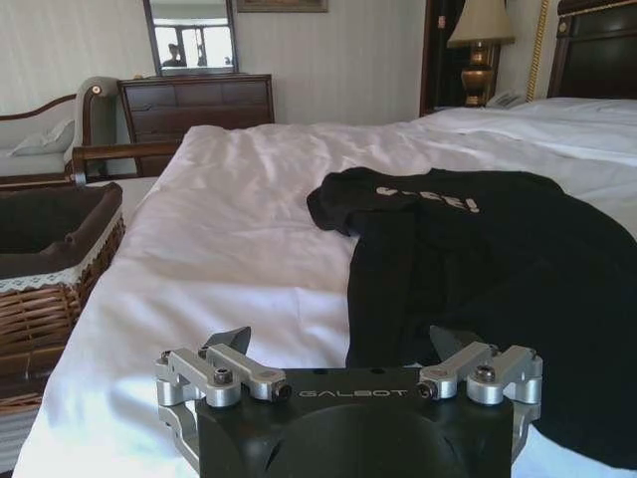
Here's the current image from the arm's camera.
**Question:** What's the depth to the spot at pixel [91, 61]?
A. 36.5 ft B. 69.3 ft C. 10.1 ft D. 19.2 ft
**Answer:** C

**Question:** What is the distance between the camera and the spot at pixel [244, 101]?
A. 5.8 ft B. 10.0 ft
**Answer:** B

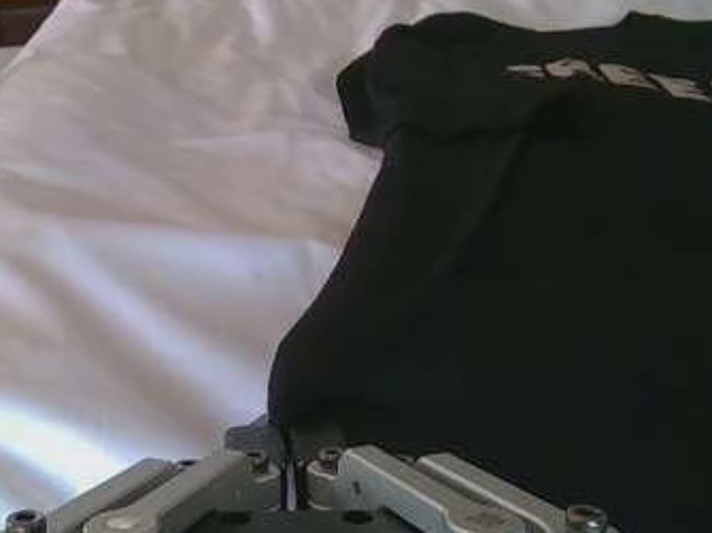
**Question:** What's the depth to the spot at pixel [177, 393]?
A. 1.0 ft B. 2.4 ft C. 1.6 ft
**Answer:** A

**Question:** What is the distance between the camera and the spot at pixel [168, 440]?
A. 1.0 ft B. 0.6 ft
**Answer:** A

